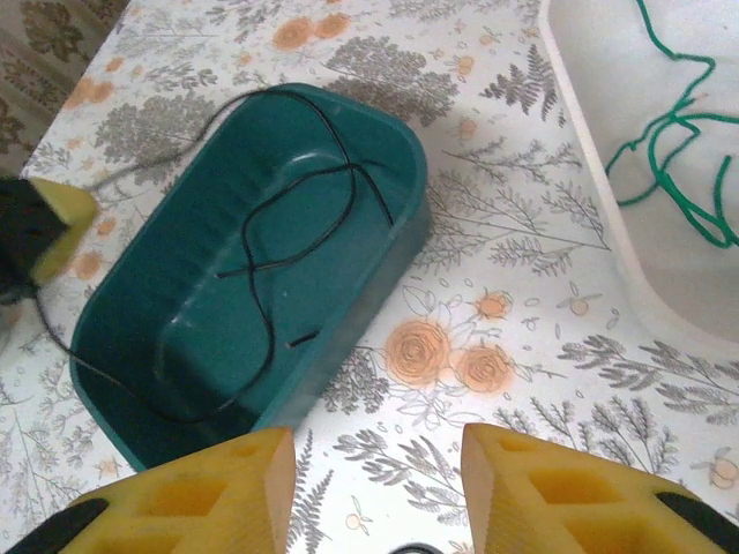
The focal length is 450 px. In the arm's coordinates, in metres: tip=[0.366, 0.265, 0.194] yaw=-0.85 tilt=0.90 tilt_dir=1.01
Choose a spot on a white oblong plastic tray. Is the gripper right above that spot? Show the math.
White oblong plastic tray: pixel (619, 83)
Spot straight below the gripper: (484, 463)
Offset right in the picture ≈ 0.113 m
Offset up in the picture ≈ 0.224 m
Picture right, in the arm's axes = (cos(yaw), sin(yaw)) = (cos(-0.85), sin(-0.85)) = (0.660, -0.751)
Picture up, in the arm's axes = (-sin(yaw), cos(yaw)) = (0.751, 0.660)
Move = offset right * picture right + offset up * picture up = 0.113 * (0.660, -0.751) + 0.224 * (0.751, 0.660) = (0.243, 0.063) m
Goal = tip + move = (0.366, 0.265) + (0.243, 0.063) = (0.609, 0.328) m
Distance to move = sqrt(0.243^2 + 0.063^2) = 0.251 m
Lined up (within 0.02 m)? 0.251 >= 0.02, so no
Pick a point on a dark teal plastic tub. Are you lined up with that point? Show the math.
Dark teal plastic tub: pixel (176, 331)
Spot straight below the gripper: (484, 463)
Offset right in the picture ≈ -0.220 m
Offset up in the picture ≈ 0.097 m
Picture right, in the arm's axes = (cos(yaw), sin(yaw)) = (cos(-0.85), sin(-0.85)) = (0.660, -0.751)
Picture up, in the arm's axes = (-sin(yaw), cos(yaw)) = (0.751, 0.660)
Move = offset right * picture right + offset up * picture up = -0.220 * (0.660, -0.751) + 0.097 * (0.751, 0.660) = (-0.072, 0.229) m
Goal = tip + move = (0.366, 0.265) + (-0.072, 0.229) = (0.294, 0.494) m
Distance to move = sqrt((-0.072)^2 + 0.229^2) = 0.240 m
Lined up (within 0.02 m)? 0.240 >= 0.02, so no
